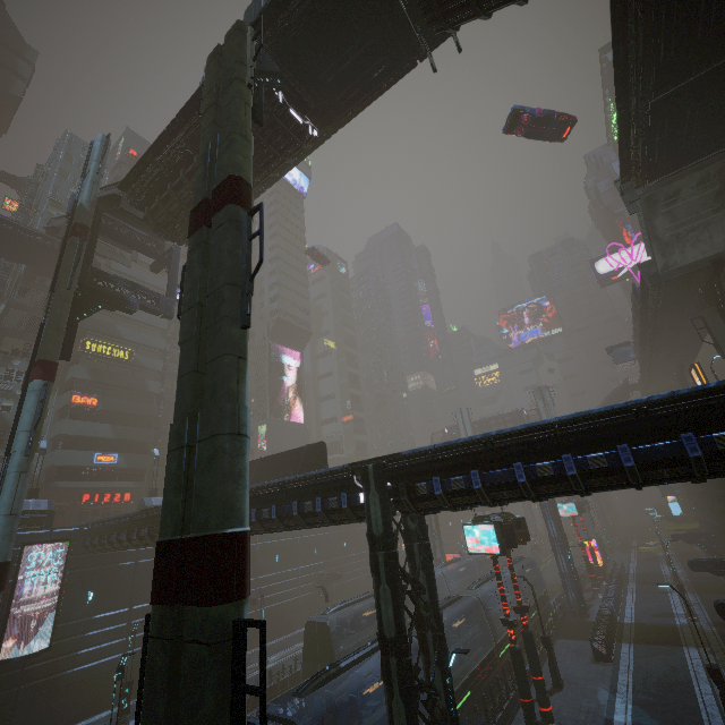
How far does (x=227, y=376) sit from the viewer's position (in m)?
7.73

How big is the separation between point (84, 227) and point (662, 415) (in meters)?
28.9

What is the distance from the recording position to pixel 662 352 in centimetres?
3972

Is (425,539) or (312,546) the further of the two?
(312,546)

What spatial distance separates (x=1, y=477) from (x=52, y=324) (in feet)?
25.0

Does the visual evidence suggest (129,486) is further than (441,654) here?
Yes

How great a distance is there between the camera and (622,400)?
56.7m

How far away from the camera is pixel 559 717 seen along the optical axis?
1820 centimetres

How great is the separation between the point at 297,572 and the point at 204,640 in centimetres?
4087

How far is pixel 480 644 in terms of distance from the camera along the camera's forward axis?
897 inches

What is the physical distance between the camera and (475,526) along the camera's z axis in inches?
752

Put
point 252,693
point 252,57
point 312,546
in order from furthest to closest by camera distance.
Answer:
point 312,546 → point 252,57 → point 252,693

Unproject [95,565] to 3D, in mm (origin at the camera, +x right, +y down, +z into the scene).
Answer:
(-19974, 15224, 27141)

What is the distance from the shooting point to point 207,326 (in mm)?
8555

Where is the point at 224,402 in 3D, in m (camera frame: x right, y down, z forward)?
(-2.84, 0.83, 7.49)

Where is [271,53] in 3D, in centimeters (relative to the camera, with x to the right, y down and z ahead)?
(-391, -1323, 1553)

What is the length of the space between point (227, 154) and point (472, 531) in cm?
1991

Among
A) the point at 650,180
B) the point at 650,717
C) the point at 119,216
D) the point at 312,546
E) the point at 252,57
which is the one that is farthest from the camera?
the point at 312,546

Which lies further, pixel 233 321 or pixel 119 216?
pixel 119 216

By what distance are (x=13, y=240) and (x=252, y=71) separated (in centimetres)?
3757

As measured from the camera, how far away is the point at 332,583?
148 feet

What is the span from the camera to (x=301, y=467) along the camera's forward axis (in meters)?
23.4

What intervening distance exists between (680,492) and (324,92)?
61.9m
